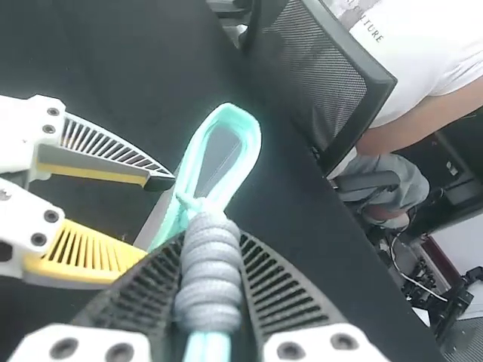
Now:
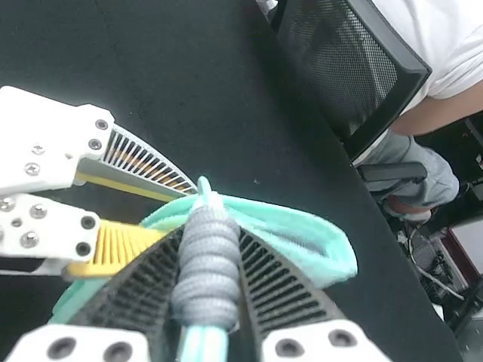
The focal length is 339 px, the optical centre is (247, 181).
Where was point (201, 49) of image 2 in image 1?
[169, 72]
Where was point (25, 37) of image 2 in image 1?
out of view
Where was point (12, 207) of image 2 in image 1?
out of view
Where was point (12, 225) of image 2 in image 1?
out of view
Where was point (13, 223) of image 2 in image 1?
out of view
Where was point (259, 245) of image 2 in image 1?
on the gripper
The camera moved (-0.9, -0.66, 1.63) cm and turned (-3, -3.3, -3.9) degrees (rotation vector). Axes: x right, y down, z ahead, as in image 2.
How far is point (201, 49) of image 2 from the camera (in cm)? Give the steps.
Same point in image 1: (169, 72)
Lens distortion: small
With the camera's turn undone = (169, 72) rotated by (3, 3.3, 3.9) degrees = (196, 49)
Disparity in x = 196 - 201 = -5 px, too small to triangulate
Estimated depth: about 49.2 cm
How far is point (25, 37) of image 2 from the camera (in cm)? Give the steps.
Same point in image 1: out of view, so can't triangulate
Estimated depth: about 38.6 cm
